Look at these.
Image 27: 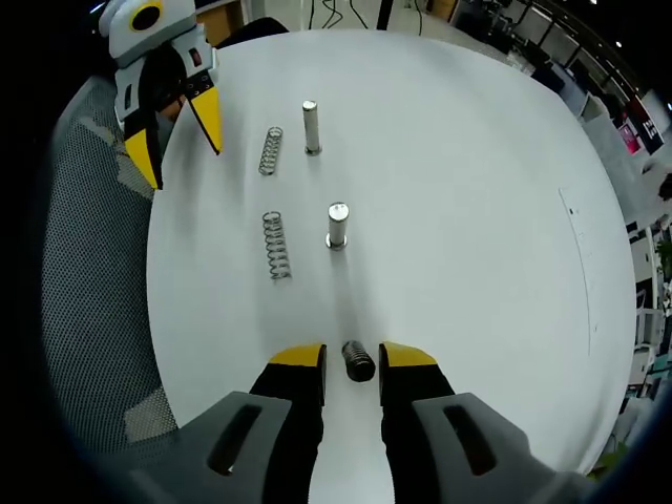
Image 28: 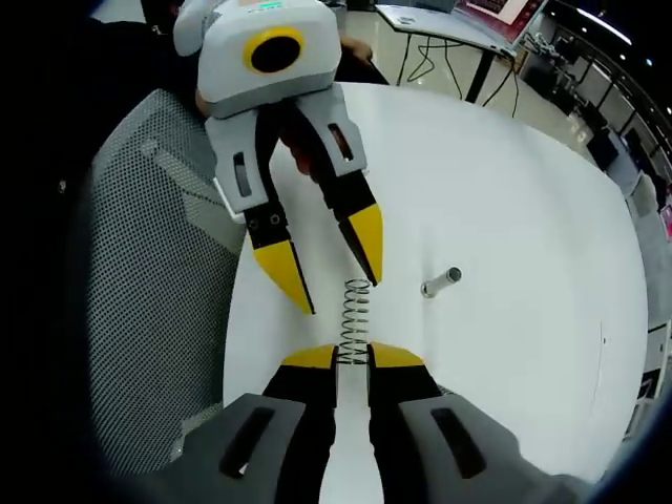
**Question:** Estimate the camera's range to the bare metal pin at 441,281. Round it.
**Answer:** About 6 in

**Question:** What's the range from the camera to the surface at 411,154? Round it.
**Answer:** About 11 in

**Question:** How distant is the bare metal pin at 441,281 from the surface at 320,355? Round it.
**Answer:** About 4 in

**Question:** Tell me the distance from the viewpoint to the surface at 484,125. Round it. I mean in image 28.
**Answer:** About 12 in

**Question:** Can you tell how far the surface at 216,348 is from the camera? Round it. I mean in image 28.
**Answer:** About 8 in

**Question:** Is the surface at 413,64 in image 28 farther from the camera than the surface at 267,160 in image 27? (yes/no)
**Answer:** Yes

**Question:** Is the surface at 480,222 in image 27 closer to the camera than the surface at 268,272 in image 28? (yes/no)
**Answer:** No

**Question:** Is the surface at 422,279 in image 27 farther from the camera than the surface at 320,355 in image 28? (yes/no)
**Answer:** Yes

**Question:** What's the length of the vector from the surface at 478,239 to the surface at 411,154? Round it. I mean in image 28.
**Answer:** About 5 in

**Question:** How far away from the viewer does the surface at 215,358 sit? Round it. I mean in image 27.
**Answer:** About 6 in

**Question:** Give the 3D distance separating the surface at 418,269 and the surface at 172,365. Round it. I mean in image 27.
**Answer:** About 9 in

